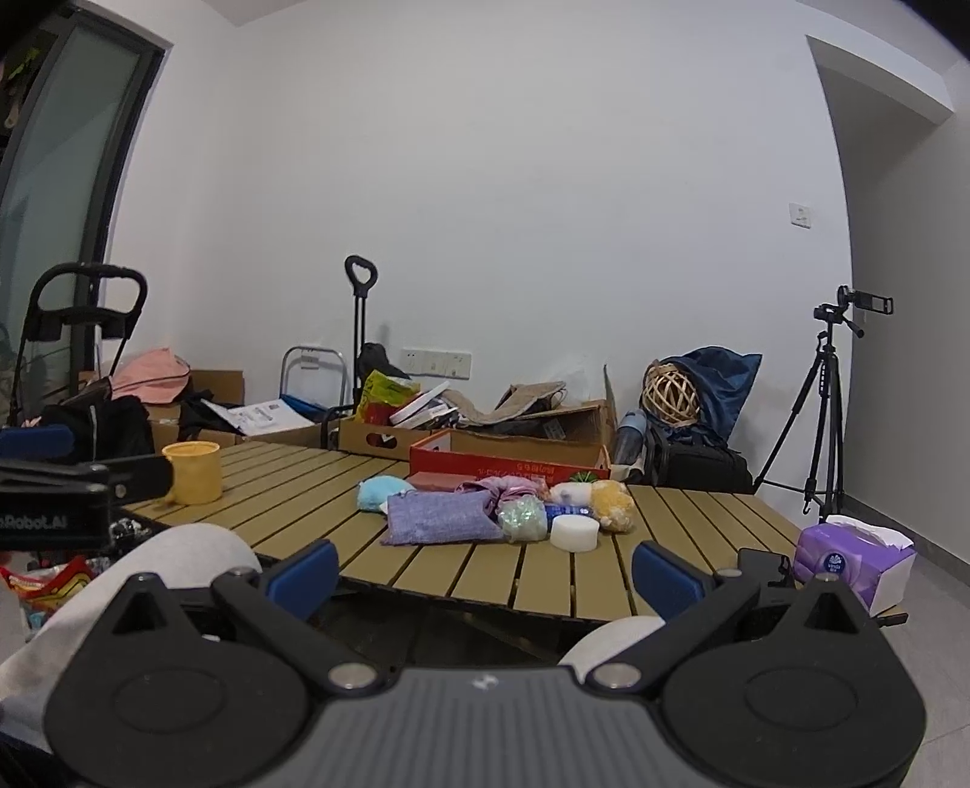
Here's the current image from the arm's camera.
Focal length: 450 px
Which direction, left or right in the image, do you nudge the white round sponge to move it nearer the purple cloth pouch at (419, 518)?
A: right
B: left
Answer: B
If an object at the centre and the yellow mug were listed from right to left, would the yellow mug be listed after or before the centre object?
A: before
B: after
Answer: B
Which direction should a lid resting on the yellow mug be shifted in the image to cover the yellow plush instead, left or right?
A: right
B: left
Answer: A
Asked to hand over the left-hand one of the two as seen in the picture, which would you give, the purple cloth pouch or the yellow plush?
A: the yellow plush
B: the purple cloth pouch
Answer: B
